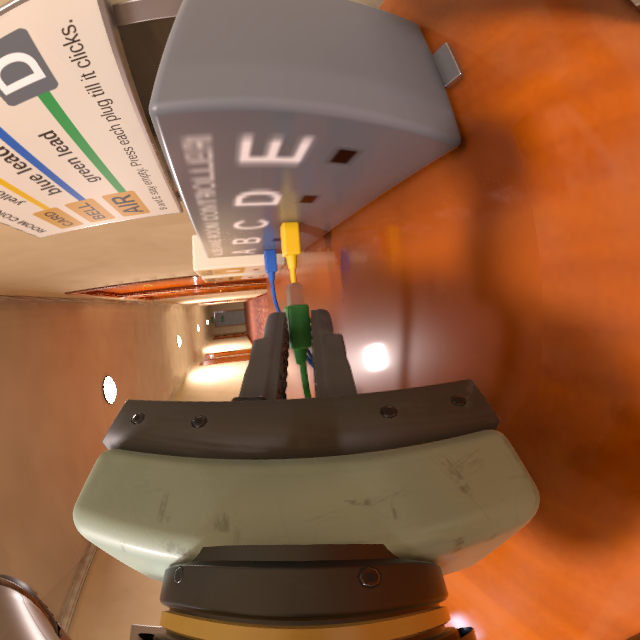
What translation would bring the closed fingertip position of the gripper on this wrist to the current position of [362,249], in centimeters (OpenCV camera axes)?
(4.2, -5.4, 3.4)

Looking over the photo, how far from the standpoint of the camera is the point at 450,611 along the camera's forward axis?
10.1 cm

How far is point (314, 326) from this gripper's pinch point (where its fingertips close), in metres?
0.024

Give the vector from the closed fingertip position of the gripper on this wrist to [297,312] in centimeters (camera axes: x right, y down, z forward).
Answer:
(-0.1, -0.8, 0.0)

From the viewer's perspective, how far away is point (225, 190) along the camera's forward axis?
0.131 metres

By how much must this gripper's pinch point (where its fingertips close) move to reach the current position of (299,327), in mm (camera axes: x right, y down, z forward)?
(0, 1, 0)

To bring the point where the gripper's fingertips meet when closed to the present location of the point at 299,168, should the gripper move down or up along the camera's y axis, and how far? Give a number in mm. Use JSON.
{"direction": "up", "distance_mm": 73}

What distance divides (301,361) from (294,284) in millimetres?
46

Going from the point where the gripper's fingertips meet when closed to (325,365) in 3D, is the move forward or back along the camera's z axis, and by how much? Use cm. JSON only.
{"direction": "back", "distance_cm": 5.3}

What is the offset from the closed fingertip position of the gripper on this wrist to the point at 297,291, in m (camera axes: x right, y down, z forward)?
(-0.001, -0.020, 0.001)

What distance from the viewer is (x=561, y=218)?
0.062 meters

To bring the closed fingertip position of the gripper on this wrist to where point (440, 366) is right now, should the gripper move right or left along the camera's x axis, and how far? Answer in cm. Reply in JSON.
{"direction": "right", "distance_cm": 7.1}

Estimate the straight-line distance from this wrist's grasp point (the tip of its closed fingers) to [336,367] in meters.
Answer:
0.060

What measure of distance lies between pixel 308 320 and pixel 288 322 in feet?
0.038

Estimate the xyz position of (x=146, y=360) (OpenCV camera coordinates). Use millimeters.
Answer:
(-2870, 670, 4054)

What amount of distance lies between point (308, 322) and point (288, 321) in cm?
1.2

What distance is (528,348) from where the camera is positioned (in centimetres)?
8.1

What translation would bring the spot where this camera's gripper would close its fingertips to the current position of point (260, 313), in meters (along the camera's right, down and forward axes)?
(-1.825, -0.204, 8.455)

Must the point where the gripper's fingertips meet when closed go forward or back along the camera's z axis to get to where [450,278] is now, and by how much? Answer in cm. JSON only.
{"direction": "back", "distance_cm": 4.5}

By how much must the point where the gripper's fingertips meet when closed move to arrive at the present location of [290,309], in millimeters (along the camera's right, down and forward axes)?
(-5, -9, -2)
